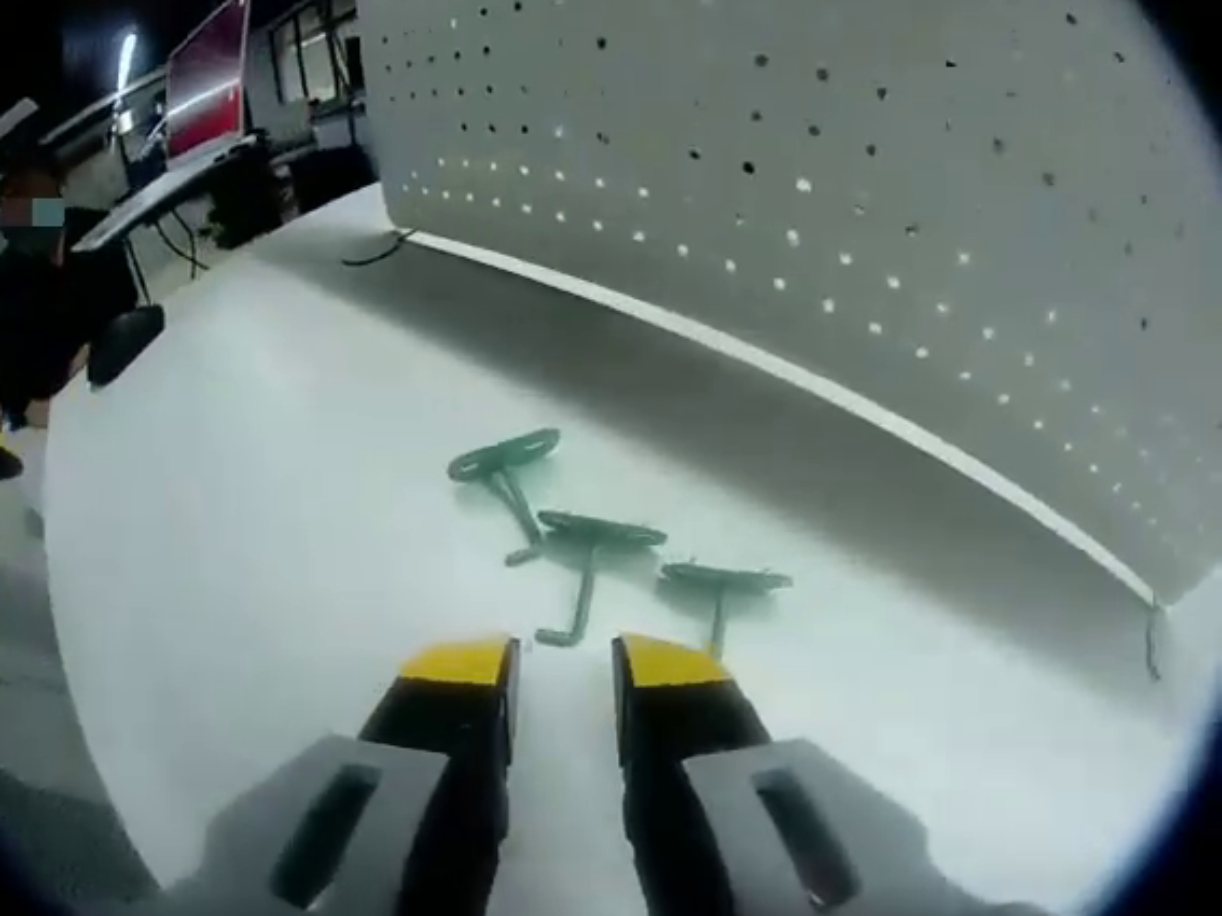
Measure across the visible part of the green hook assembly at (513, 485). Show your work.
True size ≈ 4.6 cm
Edge pixels: (500, 442), (535, 558)
Apparent size = √((535 - 500)² + (558 - 442)²) = 121 px
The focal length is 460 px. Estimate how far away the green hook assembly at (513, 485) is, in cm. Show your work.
Depth = focal length × true size / apparent size = 460 × 4.6 / 121 = 17.5 cm
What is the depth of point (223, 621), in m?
0.132
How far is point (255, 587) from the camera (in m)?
0.144
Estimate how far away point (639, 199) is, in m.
0.209
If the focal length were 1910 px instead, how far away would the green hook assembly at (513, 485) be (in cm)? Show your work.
Depth = focal length × true size / apparent size = 1910 × 4.6 / 121 = 72.6 cm
